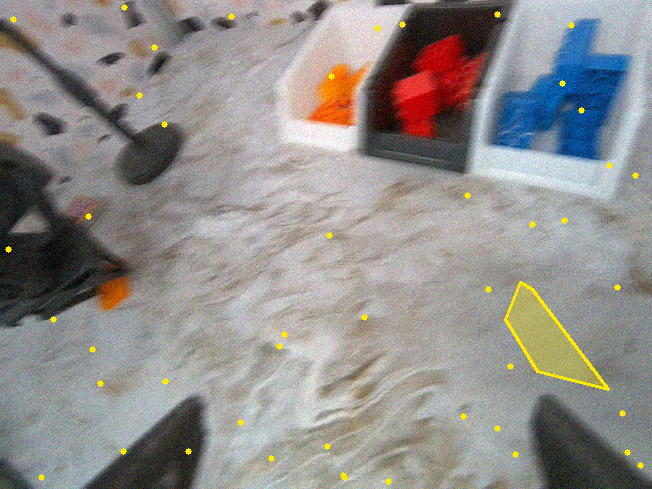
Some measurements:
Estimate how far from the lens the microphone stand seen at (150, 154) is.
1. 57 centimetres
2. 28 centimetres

1.

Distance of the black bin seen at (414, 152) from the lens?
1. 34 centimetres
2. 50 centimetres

1.

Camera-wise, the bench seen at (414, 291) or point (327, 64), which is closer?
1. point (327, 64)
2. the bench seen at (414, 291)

2.

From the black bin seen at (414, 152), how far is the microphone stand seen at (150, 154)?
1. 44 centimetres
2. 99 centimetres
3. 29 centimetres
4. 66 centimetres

1.

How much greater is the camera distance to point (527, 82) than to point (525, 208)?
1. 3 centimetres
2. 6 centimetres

2.

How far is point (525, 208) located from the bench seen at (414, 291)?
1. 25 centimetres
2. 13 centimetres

2.

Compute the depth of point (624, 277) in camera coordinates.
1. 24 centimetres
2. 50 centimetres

1.

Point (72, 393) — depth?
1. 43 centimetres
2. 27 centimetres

1.

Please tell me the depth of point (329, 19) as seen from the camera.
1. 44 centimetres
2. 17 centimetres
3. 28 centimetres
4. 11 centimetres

1.

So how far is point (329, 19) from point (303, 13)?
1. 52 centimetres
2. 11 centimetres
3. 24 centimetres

3.

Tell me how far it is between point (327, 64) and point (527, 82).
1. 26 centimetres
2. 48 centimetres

1.

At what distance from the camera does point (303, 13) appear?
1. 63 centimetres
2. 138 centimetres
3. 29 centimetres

1.

